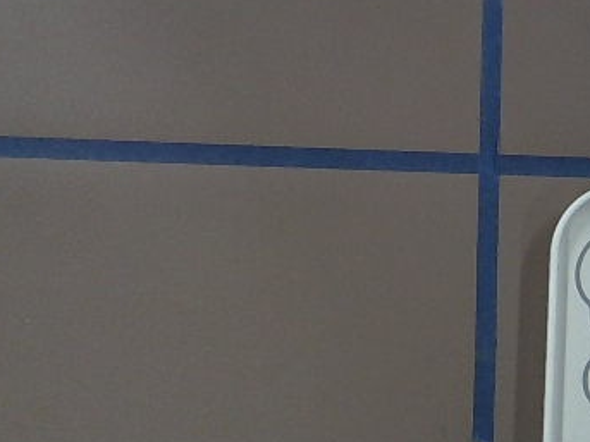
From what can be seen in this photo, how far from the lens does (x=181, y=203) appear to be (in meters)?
0.39

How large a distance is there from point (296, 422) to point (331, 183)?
0.372 ft

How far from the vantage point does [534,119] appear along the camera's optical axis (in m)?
0.38

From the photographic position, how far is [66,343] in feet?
1.26

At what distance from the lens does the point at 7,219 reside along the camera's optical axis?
0.39 metres

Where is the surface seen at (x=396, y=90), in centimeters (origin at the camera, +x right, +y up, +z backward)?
(4.9, 6.3, -38.4)

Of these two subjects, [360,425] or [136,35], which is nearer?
[360,425]

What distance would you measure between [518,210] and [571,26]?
3.72 inches

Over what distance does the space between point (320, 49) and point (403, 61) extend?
0.131 ft

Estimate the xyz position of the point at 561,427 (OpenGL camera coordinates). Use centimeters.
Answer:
(12.4, -9.7, -36.0)

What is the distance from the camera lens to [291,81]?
38.8 cm

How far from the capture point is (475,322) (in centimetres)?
37.0

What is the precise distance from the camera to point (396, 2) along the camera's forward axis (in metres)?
0.39

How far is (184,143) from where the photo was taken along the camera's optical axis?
0.39 metres

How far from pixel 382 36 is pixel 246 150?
85 mm

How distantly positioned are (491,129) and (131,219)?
17.6 centimetres

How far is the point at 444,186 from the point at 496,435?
0.395ft

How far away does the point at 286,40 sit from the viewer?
0.39 meters

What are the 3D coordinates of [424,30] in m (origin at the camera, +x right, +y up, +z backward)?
(0.062, 0.093, -0.386)
